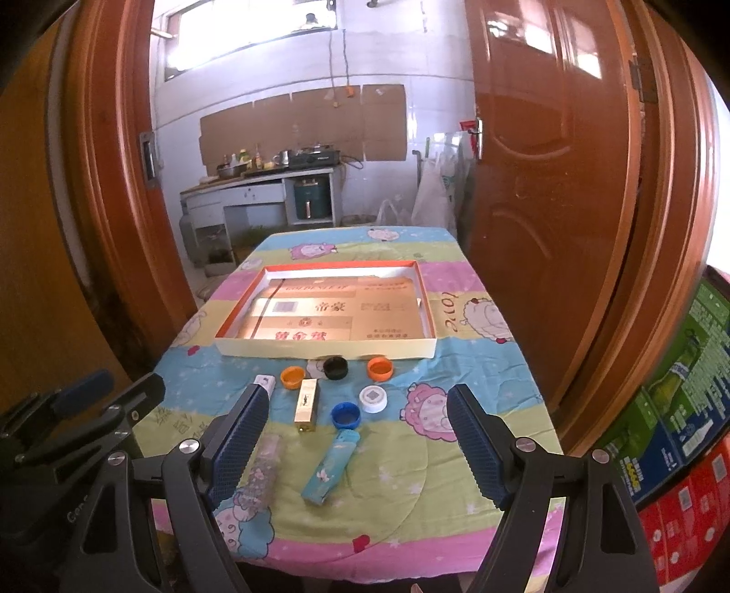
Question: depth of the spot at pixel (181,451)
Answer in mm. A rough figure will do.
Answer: around 66 millimeters

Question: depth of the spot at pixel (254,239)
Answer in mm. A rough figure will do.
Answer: around 2083 millimeters

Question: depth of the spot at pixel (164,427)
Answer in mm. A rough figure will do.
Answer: around 264 millimeters

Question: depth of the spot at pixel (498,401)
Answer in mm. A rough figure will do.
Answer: around 286 millimeters

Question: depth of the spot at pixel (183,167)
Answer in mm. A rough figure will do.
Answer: around 2049 millimeters

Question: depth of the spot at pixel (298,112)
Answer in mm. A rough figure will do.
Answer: around 1814 millimeters

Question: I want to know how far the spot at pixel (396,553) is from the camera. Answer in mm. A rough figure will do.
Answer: around 164 millimeters

